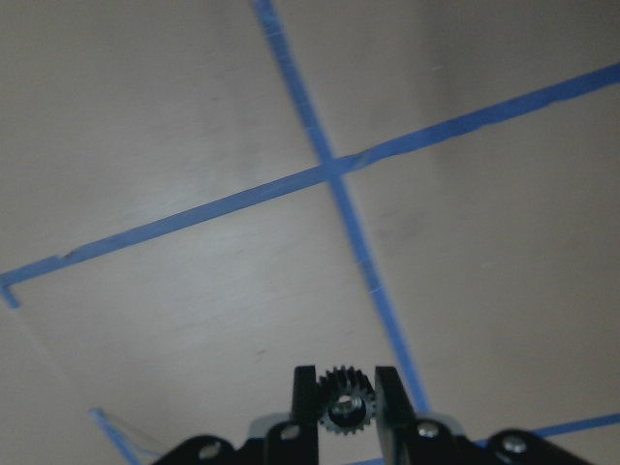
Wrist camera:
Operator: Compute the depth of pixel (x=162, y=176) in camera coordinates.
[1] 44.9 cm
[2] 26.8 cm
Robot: [2] 26.8 cm
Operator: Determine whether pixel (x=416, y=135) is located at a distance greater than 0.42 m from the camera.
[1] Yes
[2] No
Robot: [2] No
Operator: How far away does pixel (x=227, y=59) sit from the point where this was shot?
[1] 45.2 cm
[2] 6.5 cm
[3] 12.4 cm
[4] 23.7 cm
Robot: [4] 23.7 cm
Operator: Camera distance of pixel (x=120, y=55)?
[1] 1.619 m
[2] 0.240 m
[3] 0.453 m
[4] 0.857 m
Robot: [2] 0.240 m
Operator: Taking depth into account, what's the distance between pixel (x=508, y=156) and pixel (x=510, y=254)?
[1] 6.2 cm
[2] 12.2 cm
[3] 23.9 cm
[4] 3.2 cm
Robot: [1] 6.2 cm
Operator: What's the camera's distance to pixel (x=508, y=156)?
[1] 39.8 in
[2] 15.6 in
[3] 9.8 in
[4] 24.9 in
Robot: [3] 9.8 in
